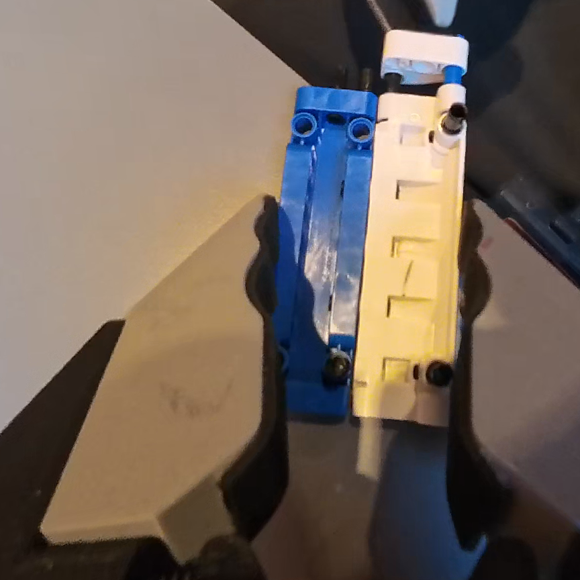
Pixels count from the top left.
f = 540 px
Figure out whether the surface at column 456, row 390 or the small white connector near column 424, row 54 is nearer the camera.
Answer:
the surface at column 456, row 390
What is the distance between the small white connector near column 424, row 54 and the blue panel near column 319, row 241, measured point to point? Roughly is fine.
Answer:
6 cm
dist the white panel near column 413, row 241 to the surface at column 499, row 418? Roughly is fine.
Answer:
7 cm
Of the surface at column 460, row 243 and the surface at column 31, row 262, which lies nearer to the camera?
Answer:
the surface at column 460, row 243
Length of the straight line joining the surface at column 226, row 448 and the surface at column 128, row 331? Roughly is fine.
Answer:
3 cm
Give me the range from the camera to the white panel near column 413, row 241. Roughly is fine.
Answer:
14 cm
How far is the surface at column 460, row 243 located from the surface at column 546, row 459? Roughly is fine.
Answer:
7 cm
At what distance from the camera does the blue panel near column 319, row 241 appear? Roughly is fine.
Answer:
14 cm
